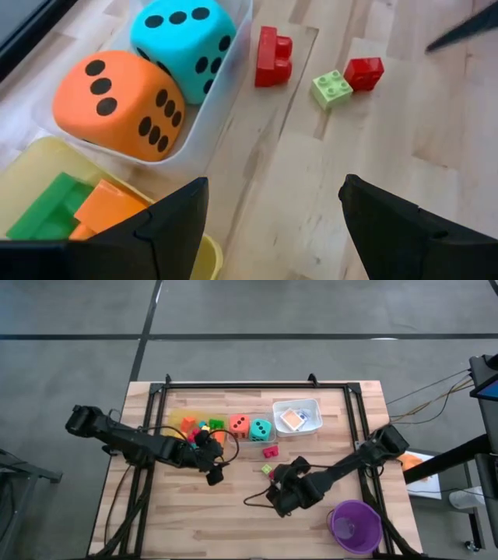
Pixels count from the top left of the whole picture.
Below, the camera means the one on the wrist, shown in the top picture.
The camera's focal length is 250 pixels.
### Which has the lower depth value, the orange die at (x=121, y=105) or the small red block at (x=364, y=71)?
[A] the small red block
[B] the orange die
[B]

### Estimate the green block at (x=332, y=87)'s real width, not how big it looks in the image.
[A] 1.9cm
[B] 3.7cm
[B]

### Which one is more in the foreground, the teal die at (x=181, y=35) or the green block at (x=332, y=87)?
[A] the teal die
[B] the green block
[A]

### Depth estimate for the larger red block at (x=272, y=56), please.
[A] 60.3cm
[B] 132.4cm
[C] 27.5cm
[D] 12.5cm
[C]

